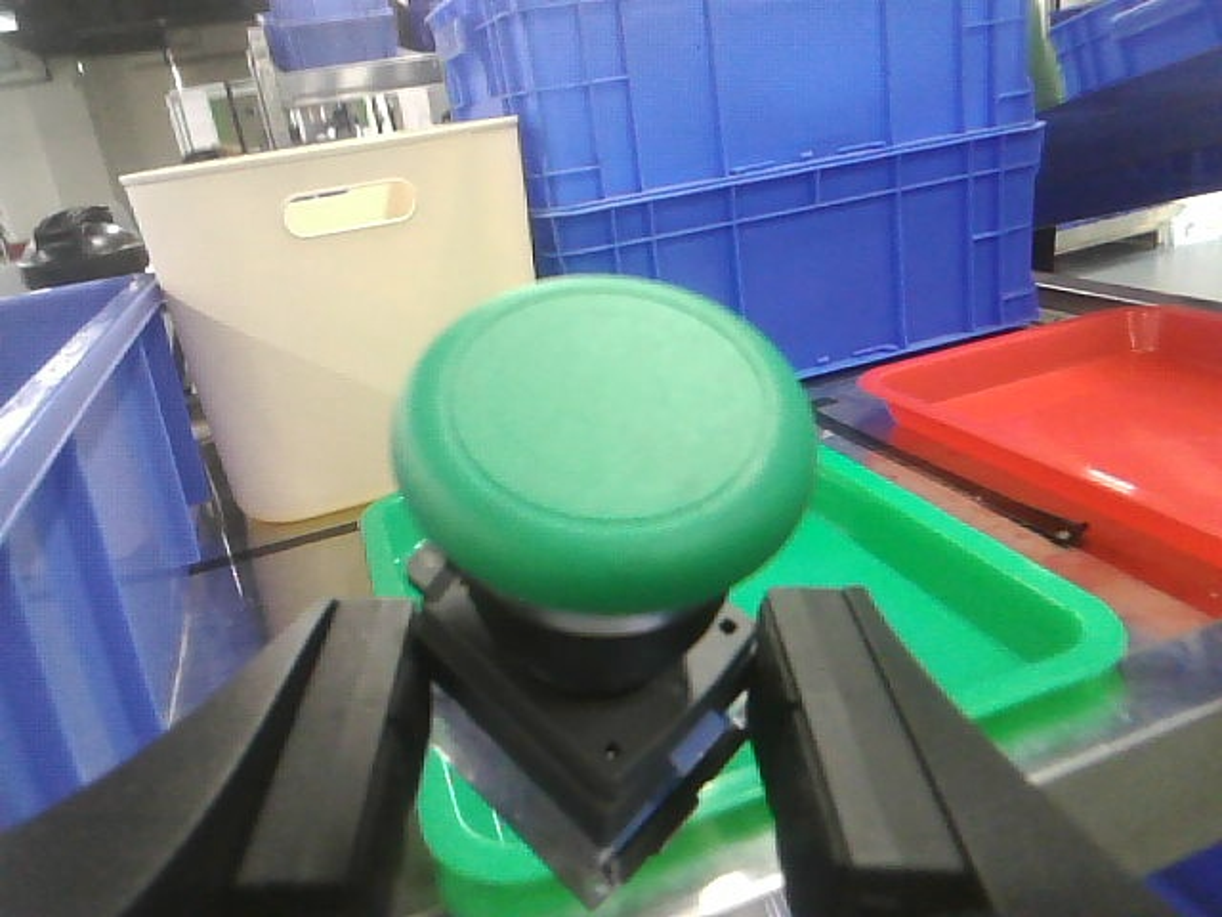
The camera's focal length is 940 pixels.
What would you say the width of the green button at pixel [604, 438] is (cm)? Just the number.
4.0
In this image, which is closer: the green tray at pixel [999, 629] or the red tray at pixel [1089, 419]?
green tray
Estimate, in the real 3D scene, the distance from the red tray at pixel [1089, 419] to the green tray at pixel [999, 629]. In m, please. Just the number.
0.267
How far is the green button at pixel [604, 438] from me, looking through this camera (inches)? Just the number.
3.4
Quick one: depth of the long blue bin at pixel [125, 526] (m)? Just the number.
0.423
